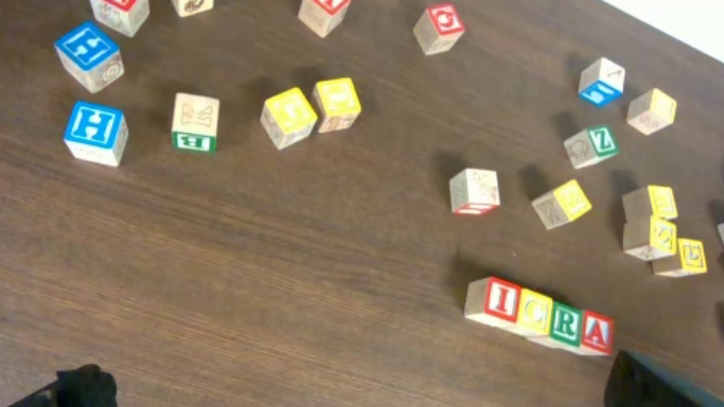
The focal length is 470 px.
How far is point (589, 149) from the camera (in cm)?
44.3
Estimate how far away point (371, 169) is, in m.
0.396
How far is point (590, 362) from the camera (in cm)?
40.8
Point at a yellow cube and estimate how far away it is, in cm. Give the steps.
Pixel: (335, 91)
Edges: (333, 79), (341, 129)
Span in the image = √((341 − 333)² + (129 − 79)²) = 51 px
Real span ≈ 4.0 cm
Depth = focal length × real span / span in the image = 470 × 4.0 / 51 = 36.9 cm
